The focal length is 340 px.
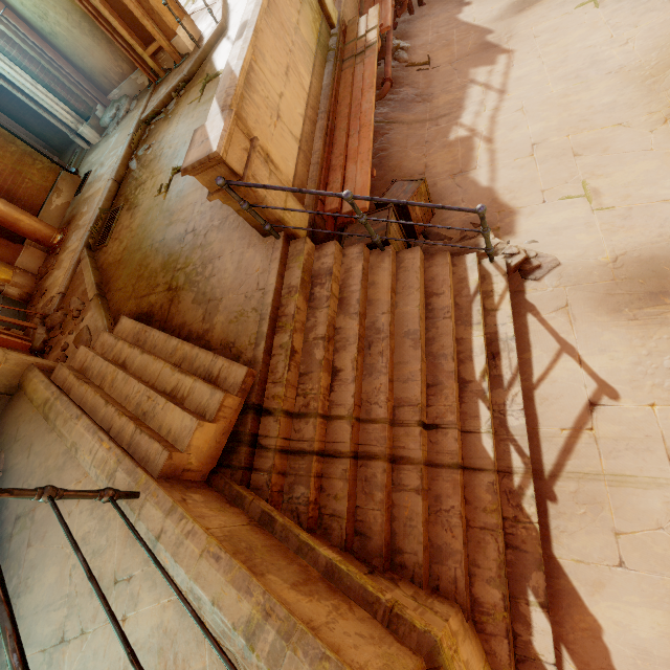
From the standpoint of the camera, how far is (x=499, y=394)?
3.54m

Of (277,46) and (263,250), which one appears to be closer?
(263,250)

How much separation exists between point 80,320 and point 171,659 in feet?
17.9

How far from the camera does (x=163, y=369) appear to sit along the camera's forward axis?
3773 millimetres

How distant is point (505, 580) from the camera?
2.83 metres

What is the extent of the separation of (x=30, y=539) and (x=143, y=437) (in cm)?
146

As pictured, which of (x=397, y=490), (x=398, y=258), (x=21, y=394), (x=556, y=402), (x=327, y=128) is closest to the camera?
(x=397, y=490)

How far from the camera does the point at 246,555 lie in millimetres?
2201

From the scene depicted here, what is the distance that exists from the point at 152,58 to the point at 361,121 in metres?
7.11

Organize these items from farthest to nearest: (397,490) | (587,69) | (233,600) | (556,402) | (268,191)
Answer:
(587,69) > (268,191) > (556,402) > (397,490) > (233,600)

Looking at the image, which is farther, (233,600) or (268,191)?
(268,191)

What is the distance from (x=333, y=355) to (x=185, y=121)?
22.2 ft

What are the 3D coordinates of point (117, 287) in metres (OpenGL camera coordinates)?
(-3.77, 0.83, -5.82)

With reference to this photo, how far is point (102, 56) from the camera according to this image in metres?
8.66

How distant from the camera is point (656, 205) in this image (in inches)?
158

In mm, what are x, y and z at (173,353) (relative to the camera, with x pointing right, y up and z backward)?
(-1944, -220, -4027)

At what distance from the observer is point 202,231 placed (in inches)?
200

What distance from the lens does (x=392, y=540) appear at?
3016 mm

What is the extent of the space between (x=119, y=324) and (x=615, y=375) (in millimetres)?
6192

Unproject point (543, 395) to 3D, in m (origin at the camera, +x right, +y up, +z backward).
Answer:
(2.16, -0.62, -3.46)

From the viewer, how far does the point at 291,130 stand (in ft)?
14.8

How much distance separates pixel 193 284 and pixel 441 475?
12.8ft

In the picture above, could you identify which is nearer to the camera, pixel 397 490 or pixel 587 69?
pixel 397 490
